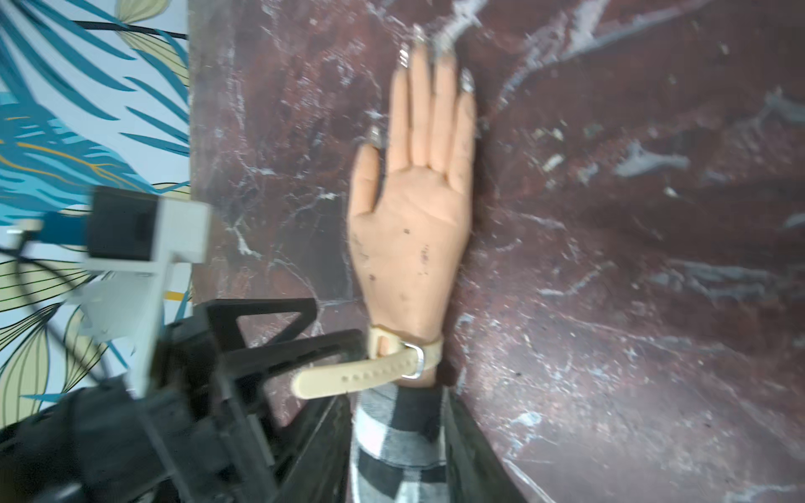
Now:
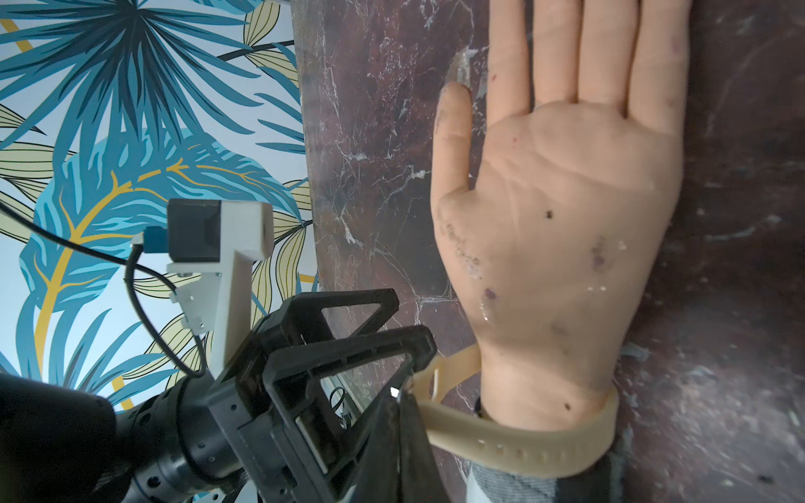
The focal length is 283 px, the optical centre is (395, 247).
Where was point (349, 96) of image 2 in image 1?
[258, 114]
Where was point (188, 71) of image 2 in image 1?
[27, 28]
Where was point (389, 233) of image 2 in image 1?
[293, 245]
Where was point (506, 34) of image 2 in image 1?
[403, 116]
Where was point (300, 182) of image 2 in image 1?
[176, 186]
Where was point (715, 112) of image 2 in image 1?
[499, 186]
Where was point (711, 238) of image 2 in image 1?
[498, 250]
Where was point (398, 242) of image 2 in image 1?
[303, 252]
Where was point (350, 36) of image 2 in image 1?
[265, 62]
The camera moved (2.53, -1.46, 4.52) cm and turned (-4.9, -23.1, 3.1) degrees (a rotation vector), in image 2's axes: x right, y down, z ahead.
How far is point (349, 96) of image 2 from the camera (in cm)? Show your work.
Match in image 1: (258, 114)
Lens distortion: small, but non-square pixels can throw off triangulation
Estimated depth ≈ 34.4 cm
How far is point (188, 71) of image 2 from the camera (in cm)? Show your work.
Match in image 1: (27, 28)
Lens distortion: small, but non-square pixels can throw off triangulation
Estimated depth ≈ 53.9 cm
